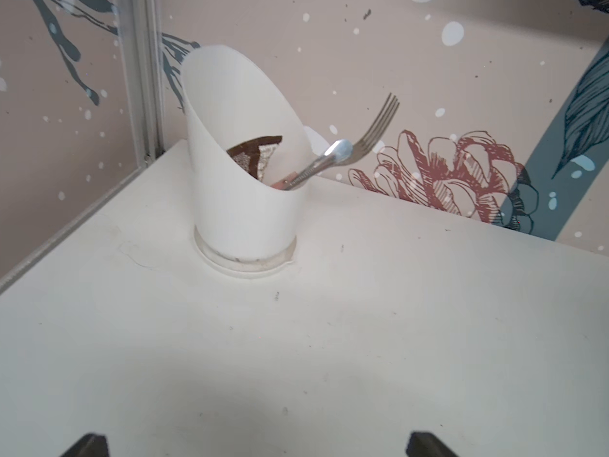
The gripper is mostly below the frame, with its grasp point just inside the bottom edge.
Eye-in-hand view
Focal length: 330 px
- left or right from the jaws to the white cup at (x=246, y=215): Left
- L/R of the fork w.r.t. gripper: Right
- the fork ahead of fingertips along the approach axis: 24 cm
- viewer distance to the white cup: 29 cm
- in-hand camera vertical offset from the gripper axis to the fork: Up 4 cm
